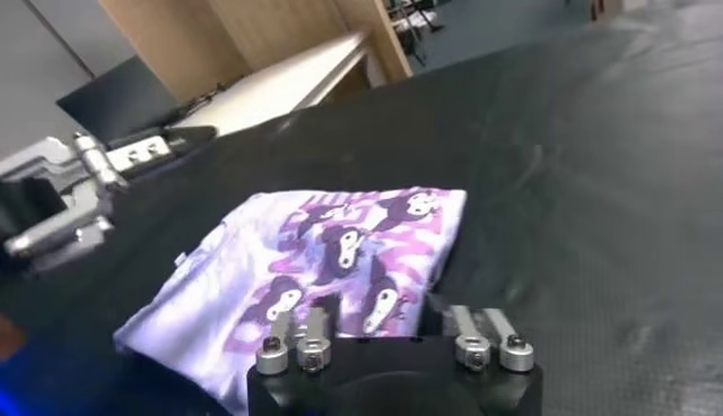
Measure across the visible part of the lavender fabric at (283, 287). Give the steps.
Actual size ≈ 26.7 cm
Opposite edges: (144, 354), (464, 202)
Apparent size = √((464 − 144)² + (354 − 202)²) = 354 px
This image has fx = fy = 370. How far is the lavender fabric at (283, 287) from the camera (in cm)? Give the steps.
Depth = focal length × actual size ÷ apparent size = 370 × 26.7 ÷ 354 = 27.9 cm
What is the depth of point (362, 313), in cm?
22.3
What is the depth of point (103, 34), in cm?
292.0
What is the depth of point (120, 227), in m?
0.709
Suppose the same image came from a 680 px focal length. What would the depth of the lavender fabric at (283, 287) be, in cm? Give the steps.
Depth = focal length × actual size ÷ apparent size = 680 × 26.7 ÷ 354 = 51.3 cm
